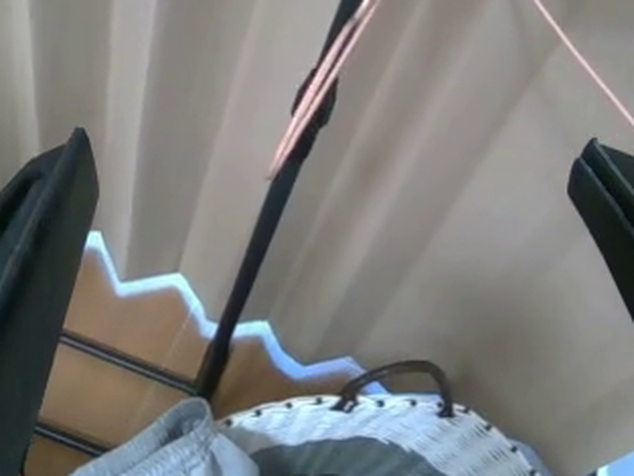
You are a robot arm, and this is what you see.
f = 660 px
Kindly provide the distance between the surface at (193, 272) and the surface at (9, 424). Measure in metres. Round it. 1.14 metres
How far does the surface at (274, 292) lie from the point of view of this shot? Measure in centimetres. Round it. 129 centimetres
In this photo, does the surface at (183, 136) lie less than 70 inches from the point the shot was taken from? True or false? True
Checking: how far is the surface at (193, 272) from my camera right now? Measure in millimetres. 1256 millimetres
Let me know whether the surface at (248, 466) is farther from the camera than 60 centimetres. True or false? True
